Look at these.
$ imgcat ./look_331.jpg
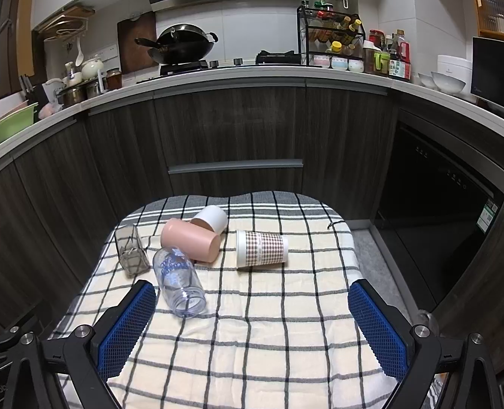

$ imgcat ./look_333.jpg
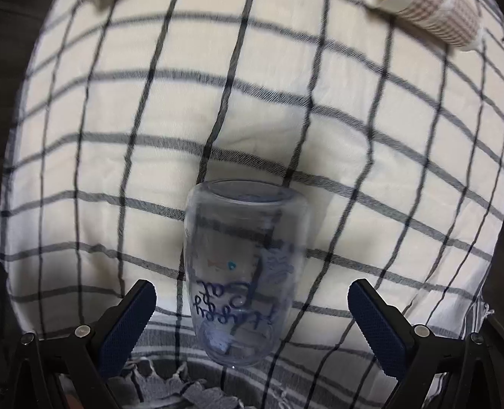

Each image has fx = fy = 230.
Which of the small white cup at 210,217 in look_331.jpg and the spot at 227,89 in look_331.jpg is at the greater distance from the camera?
spot at 227,89 in look_331.jpg
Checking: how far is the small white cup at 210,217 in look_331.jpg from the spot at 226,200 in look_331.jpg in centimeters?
16.5
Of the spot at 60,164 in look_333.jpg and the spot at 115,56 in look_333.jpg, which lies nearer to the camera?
spot at 115,56 in look_333.jpg
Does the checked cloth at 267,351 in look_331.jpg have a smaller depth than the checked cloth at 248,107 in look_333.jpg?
no
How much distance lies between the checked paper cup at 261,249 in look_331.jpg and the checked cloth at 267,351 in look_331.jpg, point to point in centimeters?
17.8
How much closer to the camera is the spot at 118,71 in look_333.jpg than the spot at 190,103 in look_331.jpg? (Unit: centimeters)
68.1
